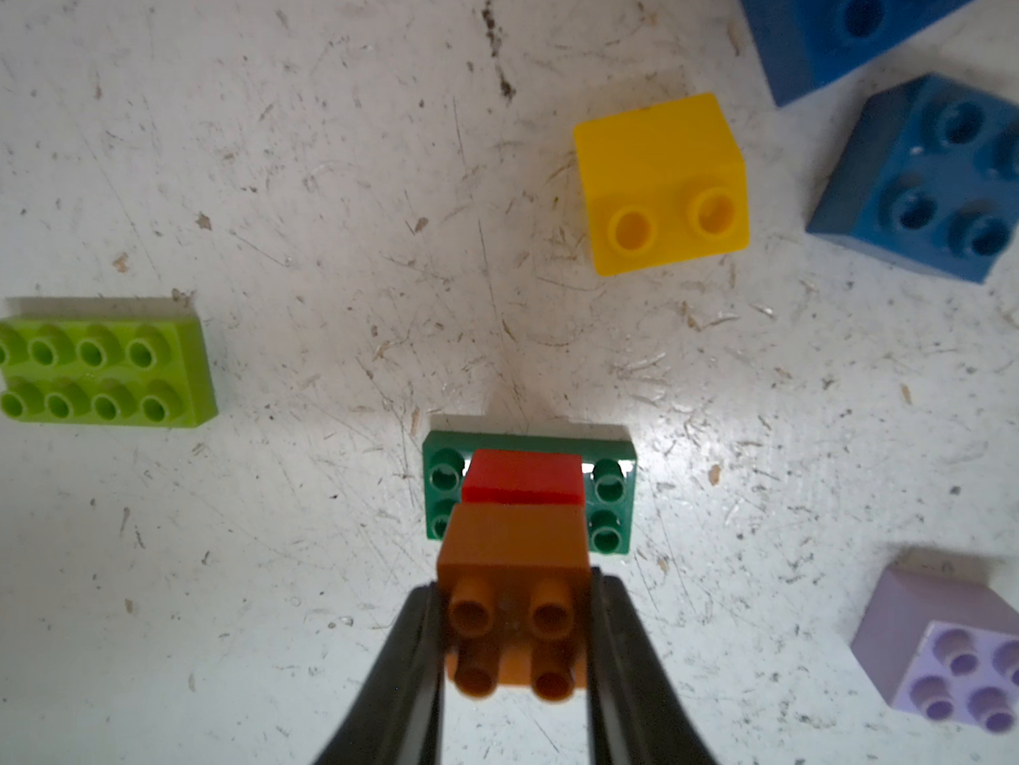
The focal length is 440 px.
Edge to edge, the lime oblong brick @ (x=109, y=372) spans 31mm.
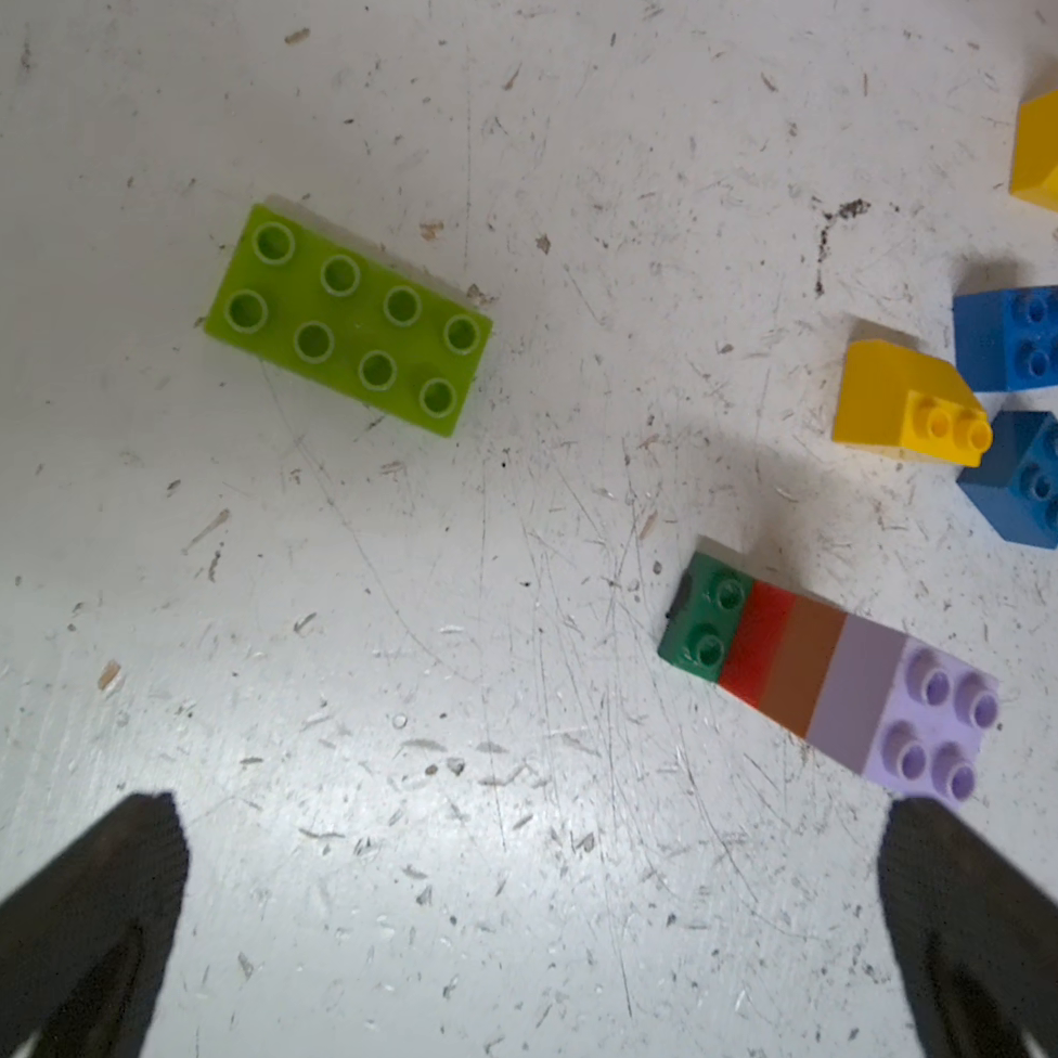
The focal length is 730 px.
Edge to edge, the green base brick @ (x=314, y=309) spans 30mm.
